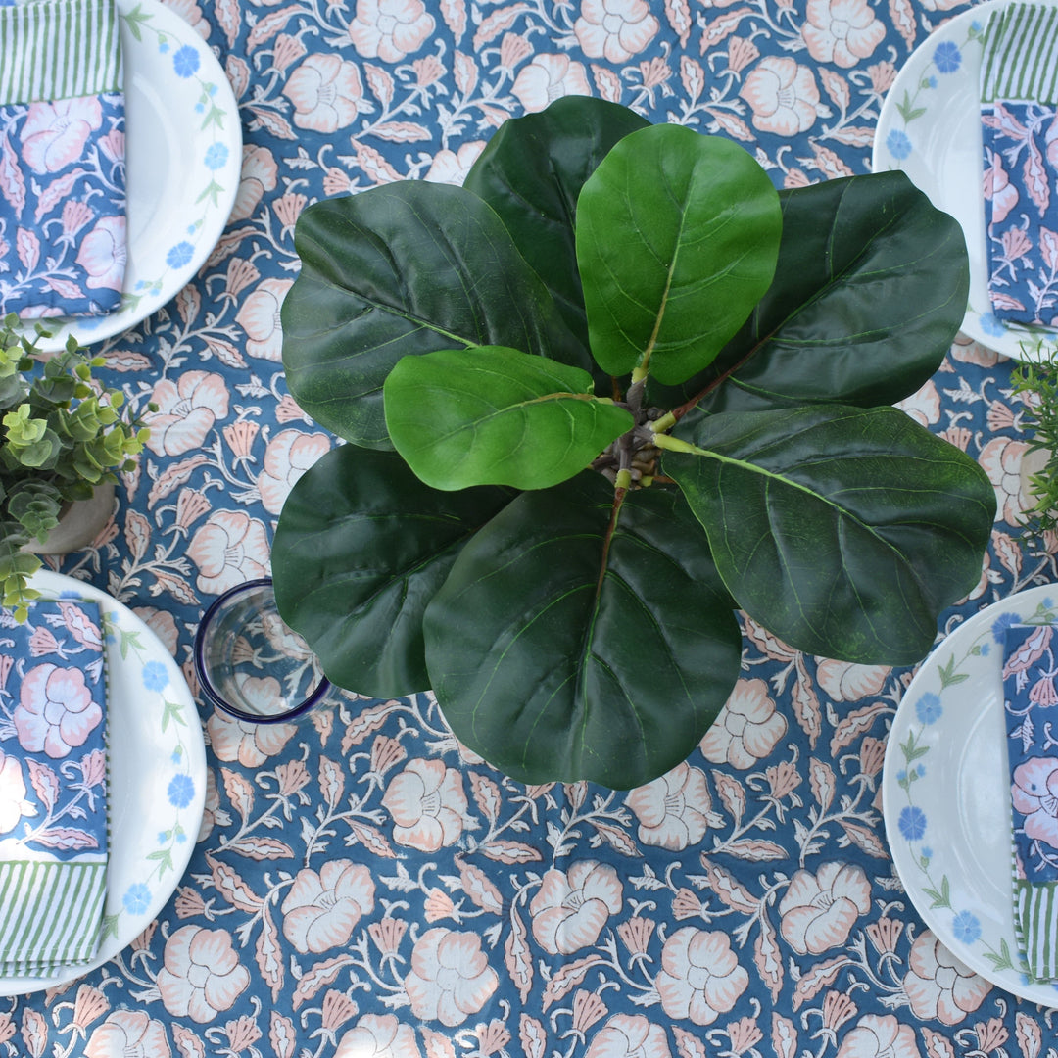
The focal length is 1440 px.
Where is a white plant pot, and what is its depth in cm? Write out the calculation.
Location: (78, 524)
Edge pixels: (33, 553), (114, 494)
Size in the image = sqrt((114 - 33)^2 + (553 - 494)^2) = 100 px
Real size ≈ 6.2 cm
Depth = focal length * real size / size in the image = 1440 * 6.2 / 100 = 89.3 cm
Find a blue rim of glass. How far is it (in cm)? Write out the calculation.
Location: (220, 697)
Edge pixels: (207, 608), (283, 723)
Size in the image = sqrt((283 - 207)^2 + (723 - 608)^2) = 138 px
Real size ≈ 8.3 cm
Depth = focal length * real size / size in the image = 1440 * 8.3 / 138 = 86.6 cm
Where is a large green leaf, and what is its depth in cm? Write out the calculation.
Location: (837, 525)
Edge pixels: (669, 452), (974, 582)
Size in the image = sqrt((974 - 669)^2 + (582 - 452)^2) = 332 px
Real size ≈ 14.9 cm
Depth = focal length * real size / size in the image = 1440 * 14.9 / 332 = 64.6 cm
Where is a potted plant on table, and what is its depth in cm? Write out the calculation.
Location: (617, 436)
Edge pixels: (278, 526), (944, 352)
Size in the image = sqrt((944 - 278)^2 + (526 - 352)^2) = 688 px
Real size ≈ 33.0 cm
Depth = focal length * real size / size in the image = 1440 * 33.0 / 688 = 69.1 cm
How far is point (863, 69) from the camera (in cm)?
96.6
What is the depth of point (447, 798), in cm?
91.2
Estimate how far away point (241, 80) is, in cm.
96.2
